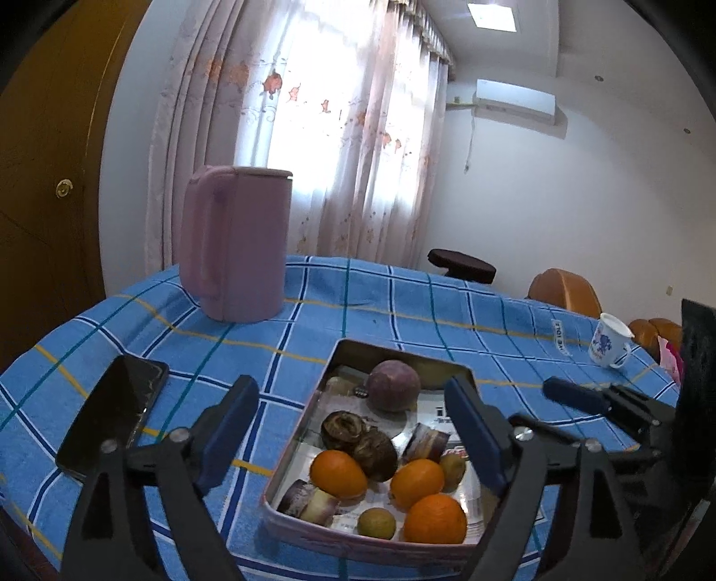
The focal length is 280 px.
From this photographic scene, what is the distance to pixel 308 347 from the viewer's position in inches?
13.17

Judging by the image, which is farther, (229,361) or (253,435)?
(229,361)

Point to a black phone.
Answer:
(114, 414)

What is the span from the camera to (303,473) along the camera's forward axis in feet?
0.572

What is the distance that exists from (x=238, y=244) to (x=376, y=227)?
5.157 feet

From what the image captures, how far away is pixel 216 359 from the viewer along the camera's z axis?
10.81 inches

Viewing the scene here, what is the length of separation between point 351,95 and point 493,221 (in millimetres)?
1783

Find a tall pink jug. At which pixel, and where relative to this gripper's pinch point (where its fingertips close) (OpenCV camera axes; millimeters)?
[235,244], offset (-147, -114, 192)

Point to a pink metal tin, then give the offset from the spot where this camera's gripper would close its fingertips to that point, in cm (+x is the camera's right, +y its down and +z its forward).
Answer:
[286,521], offset (-3.3, 7.7, -2.4)

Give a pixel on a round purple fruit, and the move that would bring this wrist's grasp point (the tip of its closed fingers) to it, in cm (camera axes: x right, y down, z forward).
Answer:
(394, 391), offset (3.9, 4.2, 10.2)

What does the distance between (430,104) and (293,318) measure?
2377mm

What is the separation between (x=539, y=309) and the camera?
48.9 cm

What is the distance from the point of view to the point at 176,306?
33.8 cm

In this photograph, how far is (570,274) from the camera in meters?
1.287

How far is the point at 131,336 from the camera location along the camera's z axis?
0.252 m

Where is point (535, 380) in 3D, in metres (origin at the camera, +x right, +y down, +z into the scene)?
(0.282, 0.113, 0.335)

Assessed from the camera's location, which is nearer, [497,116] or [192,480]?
[192,480]

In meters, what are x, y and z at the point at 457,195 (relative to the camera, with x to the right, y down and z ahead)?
(1.048, -1.081, 2.366)

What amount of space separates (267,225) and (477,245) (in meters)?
2.502

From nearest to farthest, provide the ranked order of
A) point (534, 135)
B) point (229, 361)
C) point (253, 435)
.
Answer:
point (253, 435) < point (229, 361) < point (534, 135)

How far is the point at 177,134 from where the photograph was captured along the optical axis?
590 millimetres
